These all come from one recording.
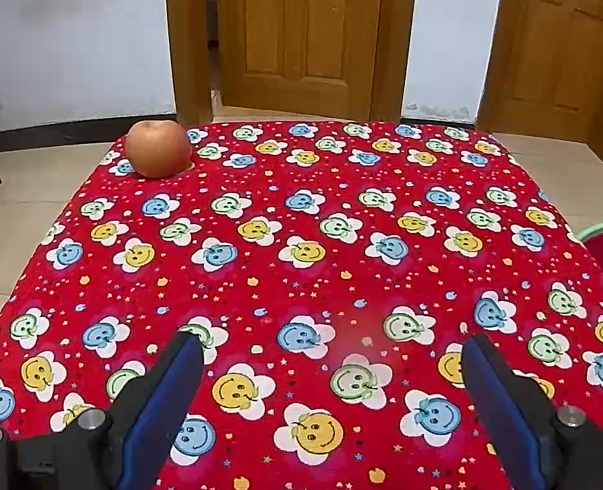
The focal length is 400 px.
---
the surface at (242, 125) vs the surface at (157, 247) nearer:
surface at (157, 247)
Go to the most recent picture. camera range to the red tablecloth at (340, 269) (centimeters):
31.2
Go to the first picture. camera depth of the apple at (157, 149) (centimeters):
39.7
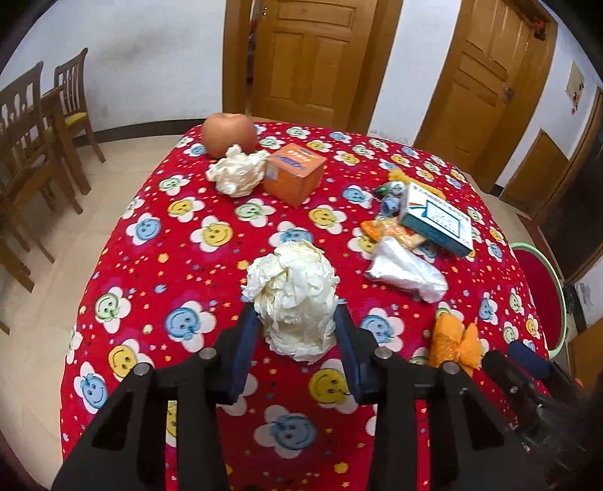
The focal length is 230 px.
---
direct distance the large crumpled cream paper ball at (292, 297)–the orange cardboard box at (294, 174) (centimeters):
13.4
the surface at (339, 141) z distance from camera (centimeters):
34.8
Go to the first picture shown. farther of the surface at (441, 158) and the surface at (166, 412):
surface at (441, 158)
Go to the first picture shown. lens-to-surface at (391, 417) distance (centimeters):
21.5
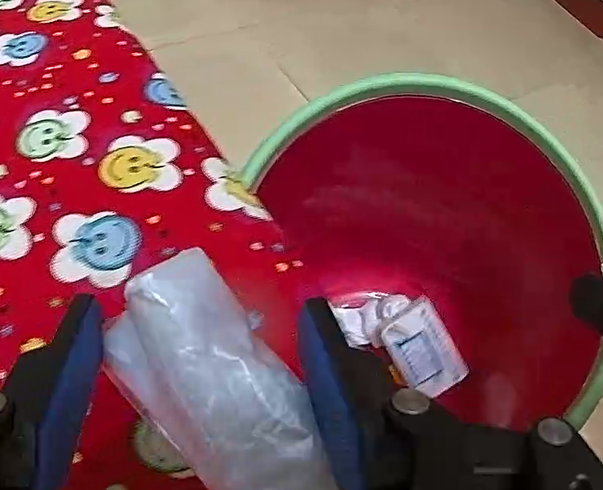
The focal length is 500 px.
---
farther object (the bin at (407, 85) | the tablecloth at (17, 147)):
bin
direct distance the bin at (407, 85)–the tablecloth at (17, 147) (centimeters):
23.2
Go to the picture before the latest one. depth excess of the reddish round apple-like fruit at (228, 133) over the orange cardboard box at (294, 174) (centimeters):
4.3
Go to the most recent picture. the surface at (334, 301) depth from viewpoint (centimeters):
47.2
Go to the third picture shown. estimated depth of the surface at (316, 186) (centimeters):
34.7
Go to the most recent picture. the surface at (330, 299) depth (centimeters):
47.2
